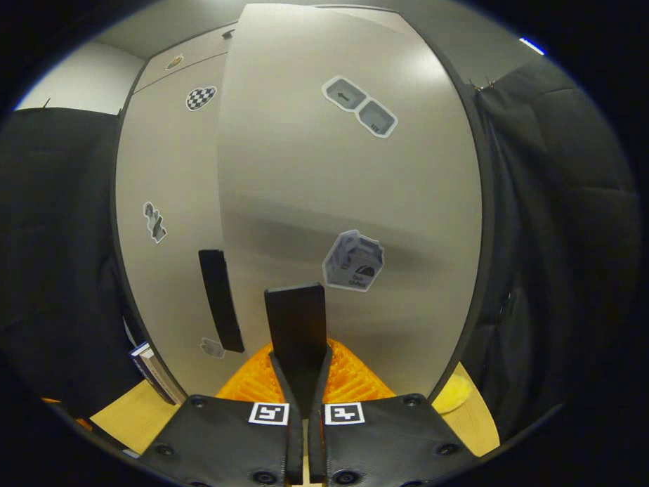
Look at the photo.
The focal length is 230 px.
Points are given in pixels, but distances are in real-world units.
The distance from point column 170, row 194 to point column 461, row 388 is 0.819 m.
Depth-wise, of point column 142, row 268 and point column 170, row 194, the nearer is point column 170, row 194.
From the camera's viewpoint, the closer of point column 461, row 388 and point column 166, row 310 is point column 166, row 310.
The actual distance between point column 142, row 268 and point column 178, row 398 is close to 0.560 m.
